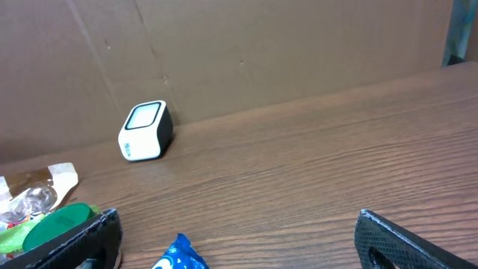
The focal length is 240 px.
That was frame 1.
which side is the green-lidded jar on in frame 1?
left
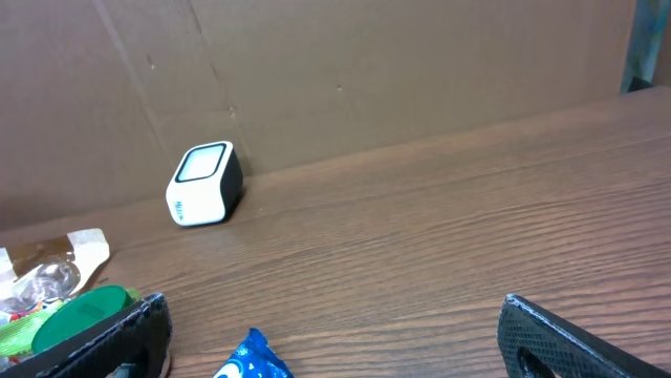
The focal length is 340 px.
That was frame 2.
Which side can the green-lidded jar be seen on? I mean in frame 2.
left
